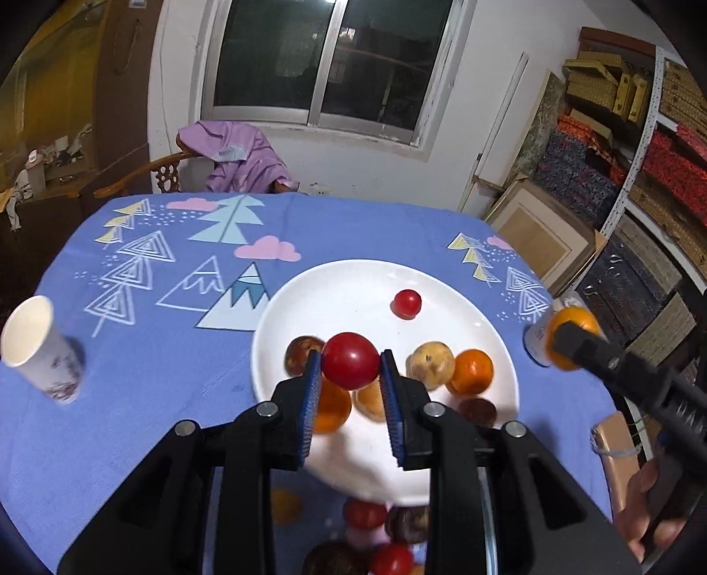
1. Hey, how wide's the small red tomato at column 406, row 306?
0.031 m
2. What's the depth of the white oval plate in this frame?
0.292 m
